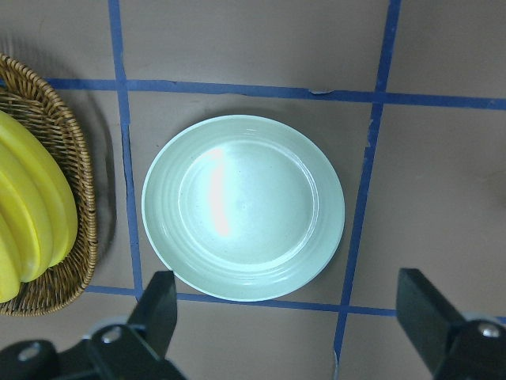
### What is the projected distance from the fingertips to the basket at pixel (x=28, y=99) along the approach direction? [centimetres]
Around 20.2 cm

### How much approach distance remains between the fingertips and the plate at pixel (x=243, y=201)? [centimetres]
Around 21.3 cm

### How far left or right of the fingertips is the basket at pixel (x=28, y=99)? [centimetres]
Left by 23.2 cm

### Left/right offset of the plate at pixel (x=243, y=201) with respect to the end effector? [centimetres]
Left by 3.3 cm

